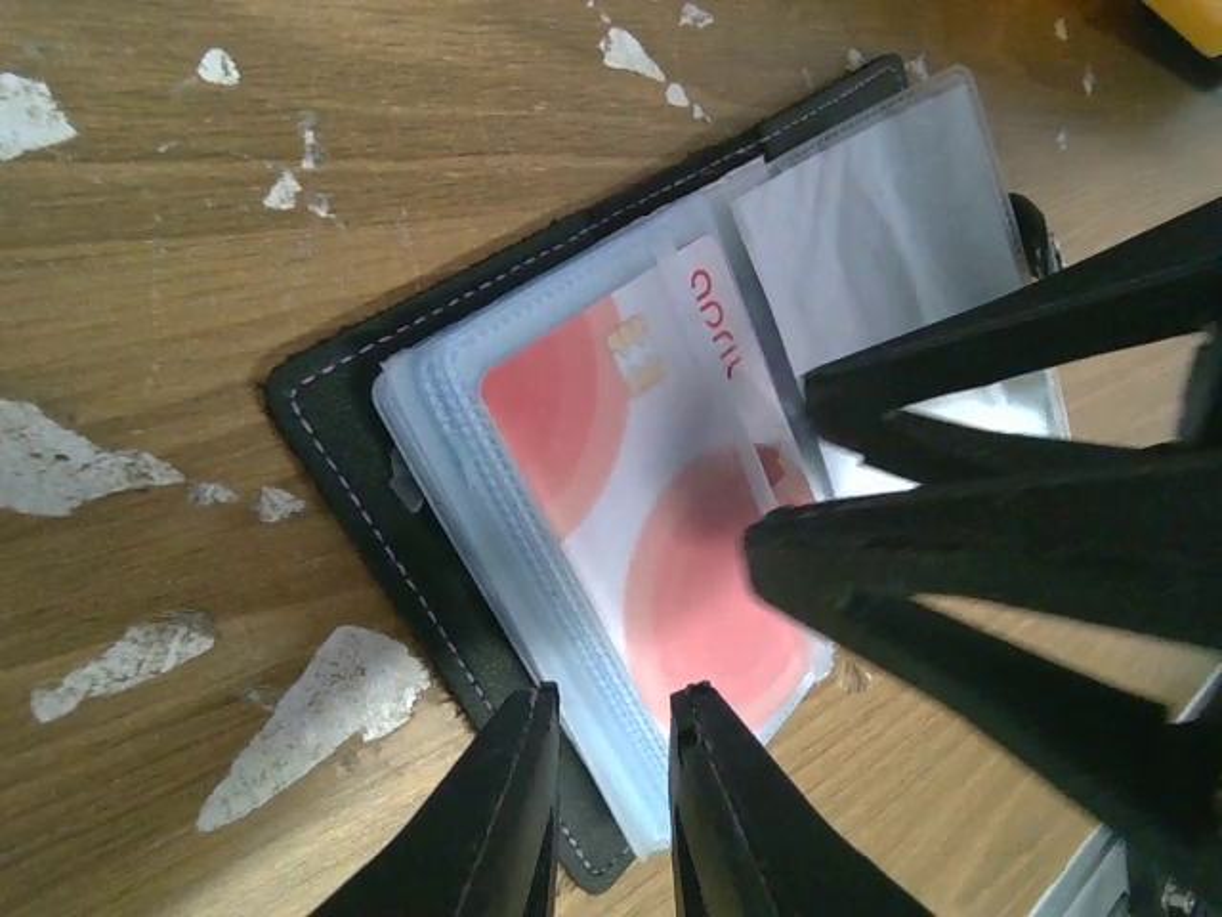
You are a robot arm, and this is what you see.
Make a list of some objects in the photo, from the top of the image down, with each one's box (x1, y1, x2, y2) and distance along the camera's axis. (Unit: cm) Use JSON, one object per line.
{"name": "black leather wallet", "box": [265, 55, 907, 892], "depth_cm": 10.0}
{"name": "white and red card", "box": [481, 237, 831, 734], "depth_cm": 12.0}

